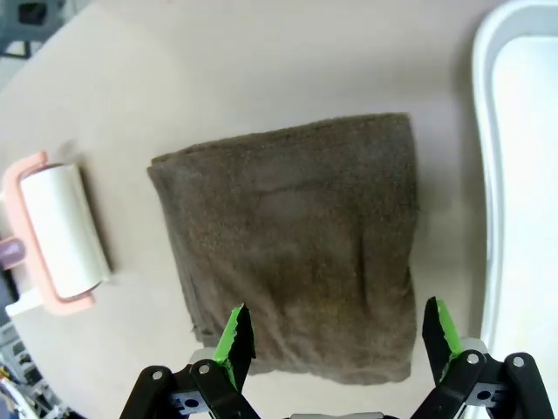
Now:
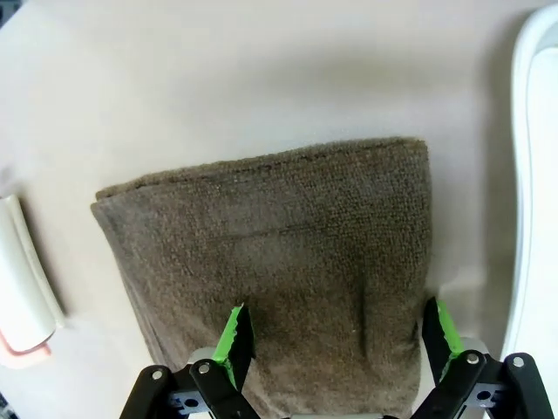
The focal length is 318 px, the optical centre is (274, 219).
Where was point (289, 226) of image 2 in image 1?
[303, 182]
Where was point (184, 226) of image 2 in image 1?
[222, 184]
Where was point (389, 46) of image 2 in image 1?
[379, 43]
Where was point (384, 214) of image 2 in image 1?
[376, 172]
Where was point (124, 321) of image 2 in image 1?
[164, 272]
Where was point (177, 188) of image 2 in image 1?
[218, 153]
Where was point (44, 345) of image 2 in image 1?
[90, 294]
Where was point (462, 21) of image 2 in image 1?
[439, 20]
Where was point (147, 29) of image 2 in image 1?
[196, 32]
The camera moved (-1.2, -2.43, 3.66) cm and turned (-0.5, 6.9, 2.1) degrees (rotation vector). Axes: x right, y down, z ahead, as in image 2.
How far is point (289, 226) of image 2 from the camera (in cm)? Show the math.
In image 1: (303, 182)
Lens distortion: small
Without the rotation = (303, 182) rotated by (0.5, -6.9, -2.1) degrees = (263, 179)
Shift in y = 179 - 226 = -47 px
Pixels from centre = 179 - 219 = -40 px
Depth = (focal length * move down - pixels from centre * move ahead) / shift = (318 * (-2.43) - (-40) * 3.66) / (-47) = (-772.74 - (-146.4)) / (-47) = -626.34 / (-47) = 13.3 cm
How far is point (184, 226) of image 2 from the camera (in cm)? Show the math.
In image 1: (222, 184)
Lens distortion: small
Without the rotation = (222, 184) rotated by (0.5, -6.9, -2.1) degrees = (180, 183)
Shift in y = 183 - 226 = -43 px
Pixels from centre = 183 - 219 = -36 px
Depth = (focal length * move down - pixels from centre * move ahead) / shift = (318 * (-2.43) - (-36) * 3.66) / (-43) = (-772.74 - (-131.76)) / (-43) = -640.98 / (-43) = 14.9 cm
